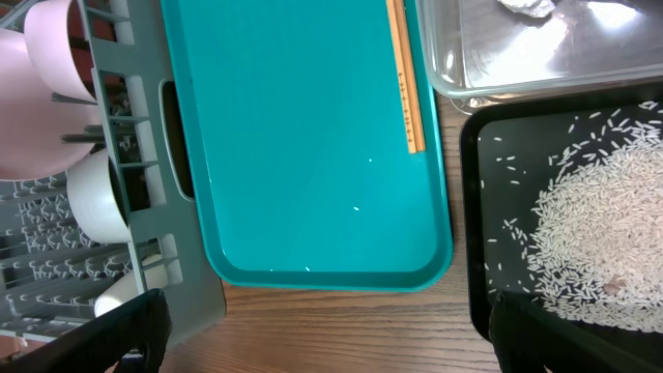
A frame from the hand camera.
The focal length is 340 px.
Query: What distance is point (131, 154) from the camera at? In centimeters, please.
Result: about 37.5 centimeters
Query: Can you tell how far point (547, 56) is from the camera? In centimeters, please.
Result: about 25.1 centimeters
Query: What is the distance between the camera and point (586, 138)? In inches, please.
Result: about 9.8 inches
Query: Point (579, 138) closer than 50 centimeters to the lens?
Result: yes
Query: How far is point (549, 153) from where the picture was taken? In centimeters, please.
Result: about 26.0 centimeters
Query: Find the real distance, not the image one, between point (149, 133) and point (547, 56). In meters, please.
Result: about 0.400 meters
